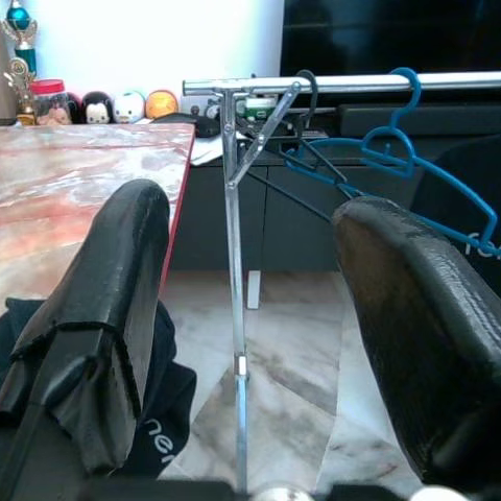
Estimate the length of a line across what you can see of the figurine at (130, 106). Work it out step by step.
Real size ~ 9.2 cm
Edge pixels: (114, 106), (144, 106)
Size in pixels = 144 - 114 = 30 px
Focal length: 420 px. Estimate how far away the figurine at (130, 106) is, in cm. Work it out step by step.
Distance = focal length * real size / size in pixels = 420 * 9.2 / 30 = 128.8 cm
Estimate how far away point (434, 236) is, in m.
0.07
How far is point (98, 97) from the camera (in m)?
1.32
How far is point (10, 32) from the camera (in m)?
1.27
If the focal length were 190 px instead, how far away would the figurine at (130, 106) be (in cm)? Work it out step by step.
Distance = focal length * real size / size in pixels = 190 * 9.2 / 30 = 58.3 cm
